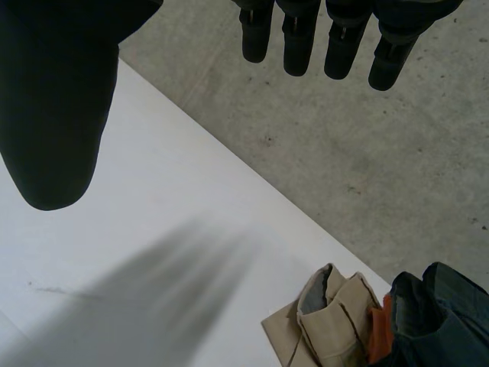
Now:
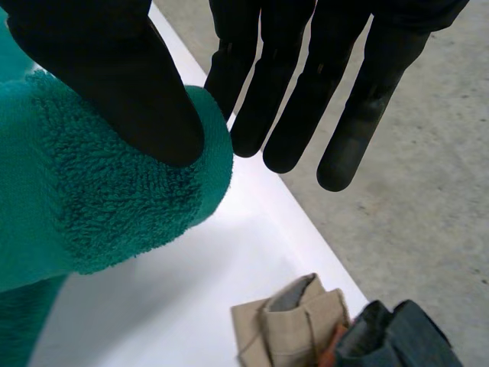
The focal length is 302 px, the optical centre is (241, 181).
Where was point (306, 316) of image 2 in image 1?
[342, 308]
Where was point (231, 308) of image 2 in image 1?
[262, 323]
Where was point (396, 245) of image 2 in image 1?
[394, 216]
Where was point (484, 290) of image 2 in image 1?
[486, 235]
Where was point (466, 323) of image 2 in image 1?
[478, 272]
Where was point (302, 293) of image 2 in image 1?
[325, 287]
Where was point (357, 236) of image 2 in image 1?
[355, 217]
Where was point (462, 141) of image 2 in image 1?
[429, 101]
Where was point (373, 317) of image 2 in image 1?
[407, 290]
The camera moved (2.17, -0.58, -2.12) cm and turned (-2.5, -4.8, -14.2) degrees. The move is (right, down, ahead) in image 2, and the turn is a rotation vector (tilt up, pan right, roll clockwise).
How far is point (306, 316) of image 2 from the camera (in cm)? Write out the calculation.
Same point in image 1: (342, 308)
Lens distortion: small
Corrected for the turn = (342, 308) rotated by (2.5, 4.8, 14.2) degrees = (335, 320)
Parallax in x = 335 - 306 = 29 px
Pixels from centre = 335 - 241 = 94 px
Depth = (focal length * move right - pixels from centre * move ahead) / parallax = (302 * 2.17 - 94 * (-2.12)) / 29 = (655.34 - (-199.28)) / 29 = 854.62 / 29 = 29.5 cm
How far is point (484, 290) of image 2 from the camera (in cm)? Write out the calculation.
Same point in image 1: (486, 235)
Lens distortion: small
Corrected for the turn = (486, 235) rotated by (2.5, 4.8, 14.2) degrees = (506, 290)
Parallax in x = 506 - 484 = 22 px
Pixels from centre = 506 - 241 = 265 px
Depth = (focal length * move right - pixels from centre * move ahead) / parallax = (302 * 2.17 - 265 * (-2.12)) / 22 = (655.34 - (-561.8)) / 22 = 1217.14 / 22 = 55.3 cm
